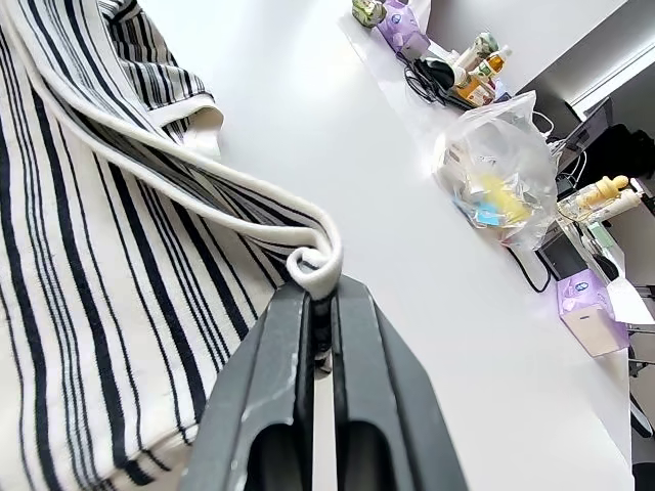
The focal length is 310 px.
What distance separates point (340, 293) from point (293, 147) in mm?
268

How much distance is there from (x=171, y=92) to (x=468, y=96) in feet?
2.840

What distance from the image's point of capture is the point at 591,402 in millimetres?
445

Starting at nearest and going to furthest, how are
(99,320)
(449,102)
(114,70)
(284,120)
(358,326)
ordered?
(358,326), (99,320), (114,70), (284,120), (449,102)

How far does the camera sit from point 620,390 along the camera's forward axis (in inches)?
21.62

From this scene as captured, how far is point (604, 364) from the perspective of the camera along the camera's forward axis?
557 millimetres

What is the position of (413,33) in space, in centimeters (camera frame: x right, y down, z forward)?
(20.4, -53.4, 71.9)

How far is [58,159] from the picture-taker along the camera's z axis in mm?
143

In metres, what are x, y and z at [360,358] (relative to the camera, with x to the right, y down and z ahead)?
(0.007, 0.019, 0.063)

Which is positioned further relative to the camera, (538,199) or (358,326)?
(538,199)

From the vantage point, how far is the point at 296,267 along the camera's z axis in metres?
0.082

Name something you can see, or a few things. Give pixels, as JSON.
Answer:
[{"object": "clear plastic bag", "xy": [492, 169]}]

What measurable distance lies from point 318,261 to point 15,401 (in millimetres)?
107

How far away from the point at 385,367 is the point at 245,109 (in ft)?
0.994

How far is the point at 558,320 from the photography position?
0.525 meters

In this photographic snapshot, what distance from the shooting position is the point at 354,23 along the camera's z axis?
66.2cm

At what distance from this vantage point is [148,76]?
21.1 cm

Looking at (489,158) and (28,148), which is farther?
(489,158)
